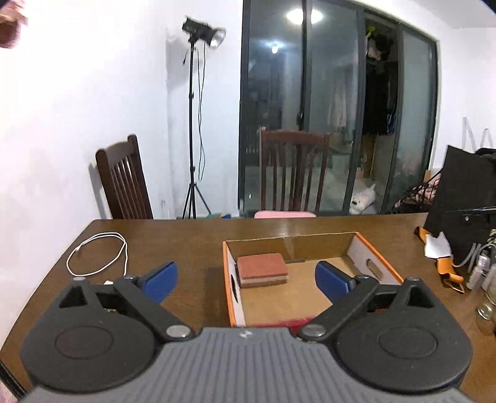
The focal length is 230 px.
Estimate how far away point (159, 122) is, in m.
1.503
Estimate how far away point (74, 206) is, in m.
0.569
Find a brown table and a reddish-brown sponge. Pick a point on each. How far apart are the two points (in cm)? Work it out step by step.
Brown table: pixel (192, 239), depth ≈ 60.7 cm
Reddish-brown sponge: pixel (261, 270), depth ≈ 45.4 cm
Gap in the image plane ≈ 18.2 cm
Depth gap = 60.7 − 45.4 = 15.3 cm
Distance = √(gap in the image plane² + depth gap²) = √(18.2² + 15.3²) = 23.8 cm
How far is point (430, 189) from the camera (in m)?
1.711
